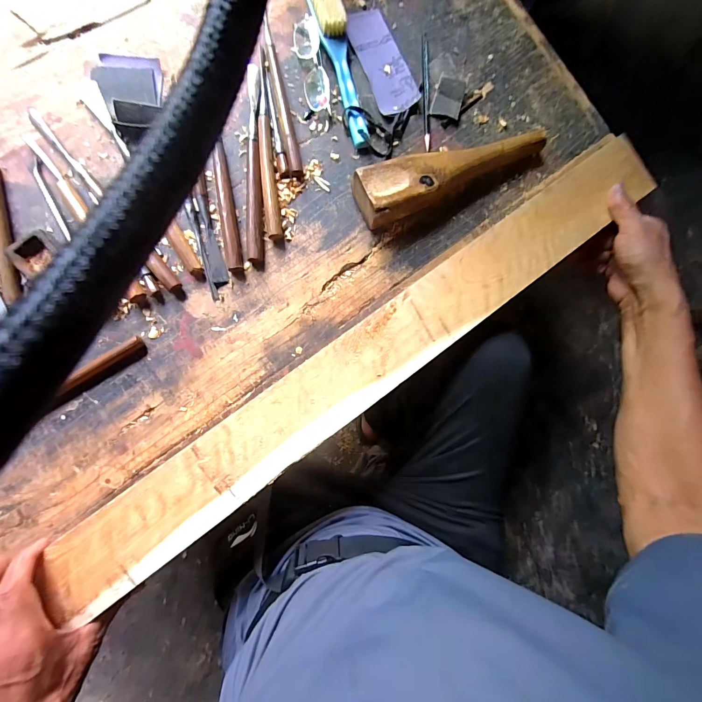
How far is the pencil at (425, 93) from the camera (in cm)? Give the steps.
Edge pixels: (424, 34), (426, 152)
True size across the view ≈ 16.4 cm
Size in pixels = √((426 − 424)² + (152 − 34)²) = 118 px
Focal length ≈ 330 px
Distance = focal length × true size ÷ size in pixels = 330 × 16.4 ÷ 118 = 45.9 cm
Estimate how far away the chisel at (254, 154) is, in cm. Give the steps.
Edge pixels: (255, 65), (254, 267)
True size across the view ≈ 25.4 cm
Size in pixels = √((255 − 254)² + (267 − 65)²) = 202 px
Distance = focal length × true size ÷ size in pixels = 330 × 25.4 ÷ 202 = 41.5 cm
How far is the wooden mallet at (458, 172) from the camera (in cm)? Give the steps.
Edge pixels: (353, 199), (546, 144)
True size across the view ≈ 26.3 cm
Size in pixels = √((546 − 353)² + (199 − 144)²) = 201 px
Distance = focal length × true size ÷ size in pixels = 330 × 26.3 ÷ 201 = 43.2 cm
